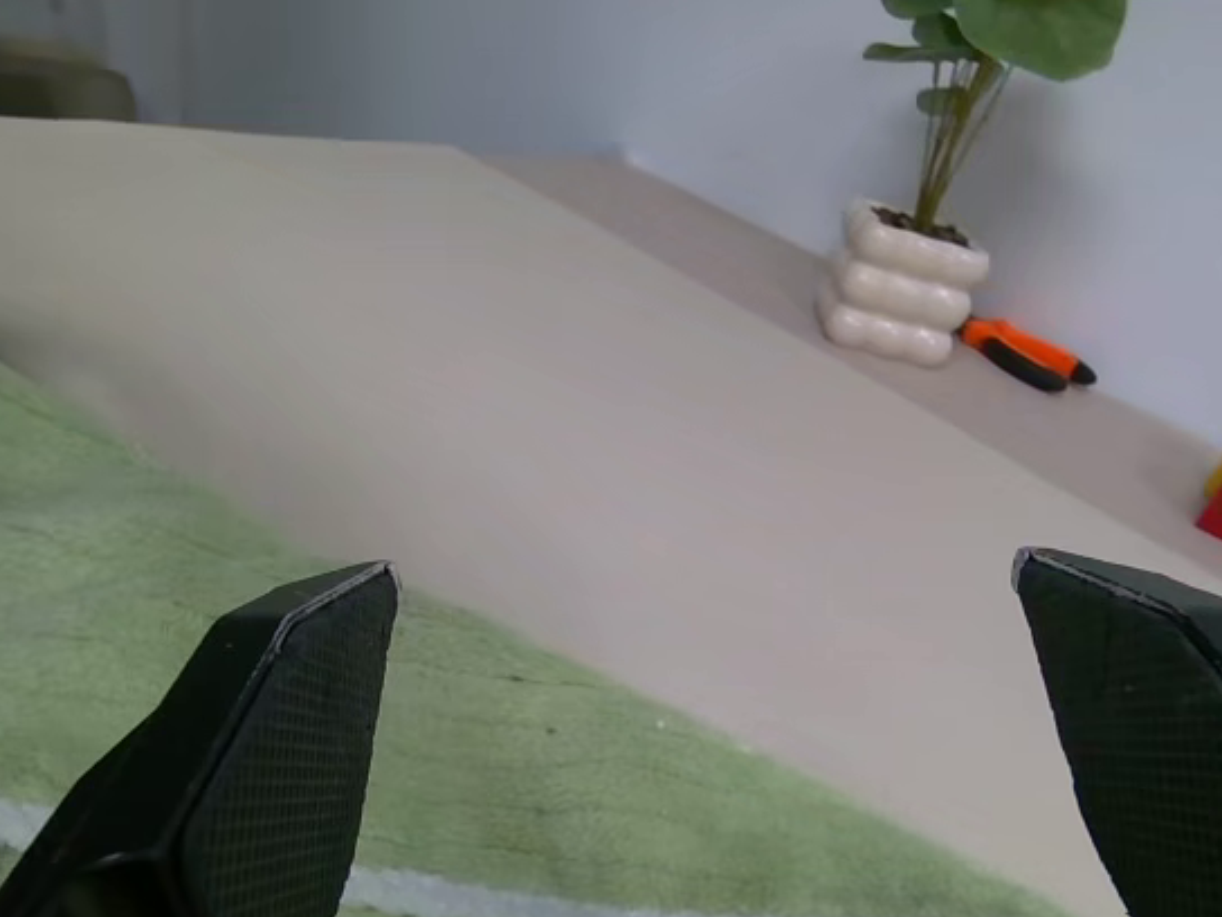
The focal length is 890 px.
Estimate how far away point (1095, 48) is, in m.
0.445
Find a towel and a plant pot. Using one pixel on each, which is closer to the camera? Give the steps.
Towel: pixel (596, 886), depth ≈ 19.7 cm
Plant pot: pixel (895, 295), depth ≈ 55.9 cm
Compare the depths: 19.7 < 55.9
Closer: towel
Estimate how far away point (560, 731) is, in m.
0.232
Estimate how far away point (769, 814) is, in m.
0.229
